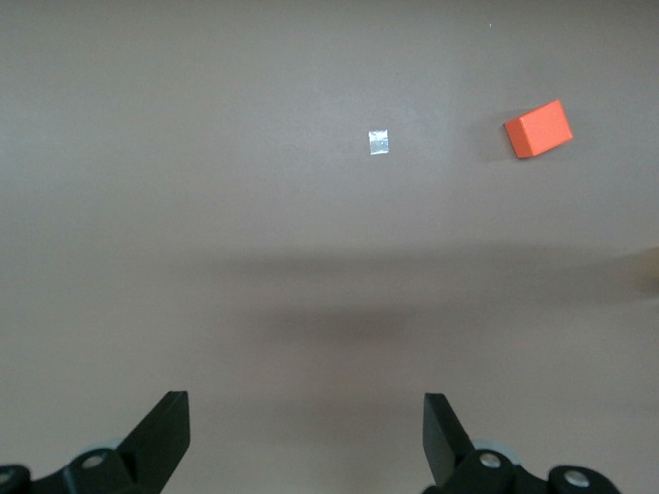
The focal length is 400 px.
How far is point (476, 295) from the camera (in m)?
0.548
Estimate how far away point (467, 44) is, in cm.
49.7
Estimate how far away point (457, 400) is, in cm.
57.3
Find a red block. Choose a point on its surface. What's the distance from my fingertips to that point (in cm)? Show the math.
Where the fingertips would meet: at (307, 402), depth ~ 16.4 cm
Red block: at (541, 129), depth ~ 46.4 cm
Forward = object depth - fingertip depth = 46.4 - 16.4 = 30.0 cm
Right of the fingertips ~ 25.5 cm
Down from the fingertips ~ -20.6 cm
Distance = sqrt(forward**2 + right**2 + down**2) = sqrt(30.0**2 + 25.5**2 + (-20.6)**2) = 44.4 cm
